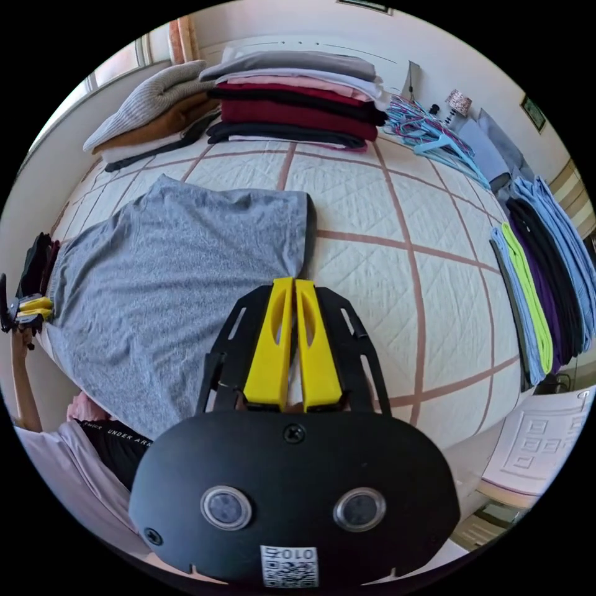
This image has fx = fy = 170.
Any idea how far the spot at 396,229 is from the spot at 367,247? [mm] about 71 millimeters
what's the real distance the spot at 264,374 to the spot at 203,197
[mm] about 257 millimeters
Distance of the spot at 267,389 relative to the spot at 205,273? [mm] about 173 millimeters
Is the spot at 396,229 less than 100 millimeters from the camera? nope
